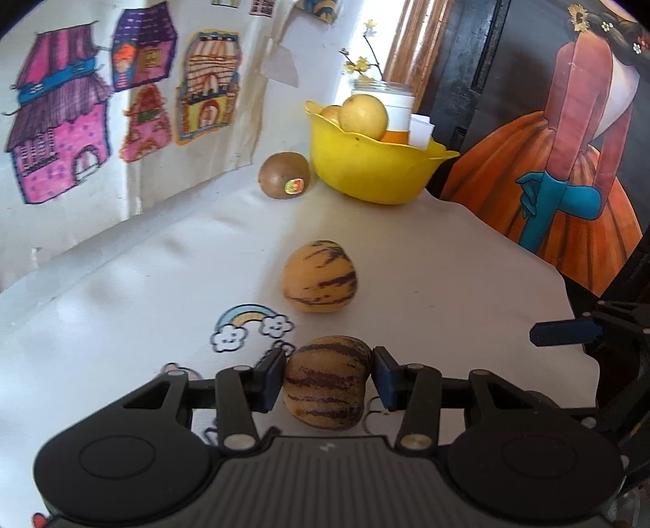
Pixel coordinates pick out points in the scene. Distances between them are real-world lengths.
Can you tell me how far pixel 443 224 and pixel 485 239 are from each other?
0.08 m

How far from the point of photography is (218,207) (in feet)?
0.98

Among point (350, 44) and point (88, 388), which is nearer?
point (88, 388)

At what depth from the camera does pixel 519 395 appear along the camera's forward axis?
0.07 metres

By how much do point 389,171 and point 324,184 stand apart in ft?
0.34

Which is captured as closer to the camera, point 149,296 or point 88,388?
point 88,388

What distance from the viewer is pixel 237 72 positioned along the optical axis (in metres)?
0.23

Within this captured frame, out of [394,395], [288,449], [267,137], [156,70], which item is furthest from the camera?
[267,137]

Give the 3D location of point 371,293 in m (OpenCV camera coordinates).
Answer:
(0.038, 0.010, 0.257)

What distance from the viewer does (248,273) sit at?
24.0cm

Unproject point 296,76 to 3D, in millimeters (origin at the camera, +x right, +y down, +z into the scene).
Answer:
(-41, -270, 327)

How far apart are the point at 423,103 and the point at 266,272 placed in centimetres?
60.4

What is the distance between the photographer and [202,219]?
0.28 metres

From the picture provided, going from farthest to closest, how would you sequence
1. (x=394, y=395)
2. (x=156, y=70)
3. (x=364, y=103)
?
1. (x=364, y=103)
2. (x=156, y=70)
3. (x=394, y=395)

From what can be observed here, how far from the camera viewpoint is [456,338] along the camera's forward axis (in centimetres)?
23.9

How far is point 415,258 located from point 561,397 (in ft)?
0.71

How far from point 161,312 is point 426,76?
498 millimetres

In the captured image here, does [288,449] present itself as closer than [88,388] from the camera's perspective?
Yes

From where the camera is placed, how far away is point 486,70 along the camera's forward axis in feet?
1.59

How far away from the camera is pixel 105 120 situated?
0.454 ft

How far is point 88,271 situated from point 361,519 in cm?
24.9

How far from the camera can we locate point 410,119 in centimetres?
34.3

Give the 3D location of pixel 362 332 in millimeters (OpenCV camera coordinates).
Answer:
(26, 38, 222)
